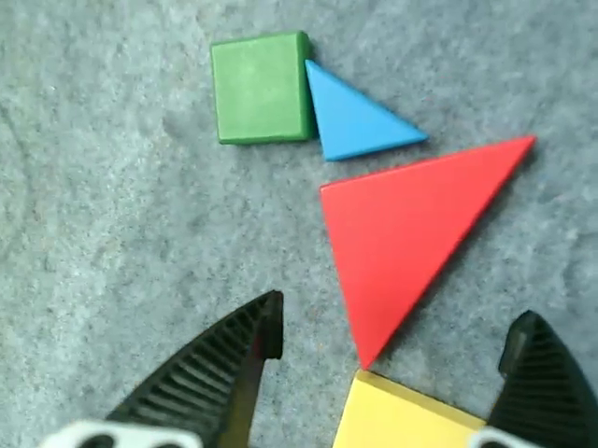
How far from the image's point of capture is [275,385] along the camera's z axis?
17.8 centimetres

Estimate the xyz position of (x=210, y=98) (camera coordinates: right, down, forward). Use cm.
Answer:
(-4.0, -5.0, 16.7)

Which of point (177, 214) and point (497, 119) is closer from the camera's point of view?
point (497, 119)

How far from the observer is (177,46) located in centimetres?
16.9

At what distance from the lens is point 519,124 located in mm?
126

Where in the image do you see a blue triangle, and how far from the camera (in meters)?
(350, 116), 0.138 meters

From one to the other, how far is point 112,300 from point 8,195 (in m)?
0.085

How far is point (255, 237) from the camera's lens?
0.170m

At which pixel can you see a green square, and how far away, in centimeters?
[260,89], 15.0 centimeters

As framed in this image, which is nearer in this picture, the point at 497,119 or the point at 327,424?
the point at 497,119

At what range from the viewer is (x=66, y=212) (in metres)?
0.210

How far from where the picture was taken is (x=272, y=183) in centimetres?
16.3

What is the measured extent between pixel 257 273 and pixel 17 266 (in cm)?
15.2

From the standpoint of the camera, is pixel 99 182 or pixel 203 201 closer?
pixel 203 201

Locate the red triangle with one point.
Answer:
(406, 229)

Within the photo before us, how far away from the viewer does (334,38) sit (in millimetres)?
144

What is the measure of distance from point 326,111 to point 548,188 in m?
0.072

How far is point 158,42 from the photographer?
0.173 meters

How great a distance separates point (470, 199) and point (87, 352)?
20.3 centimetres

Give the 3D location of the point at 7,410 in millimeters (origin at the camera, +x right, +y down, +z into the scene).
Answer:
(-187, 115, 258)
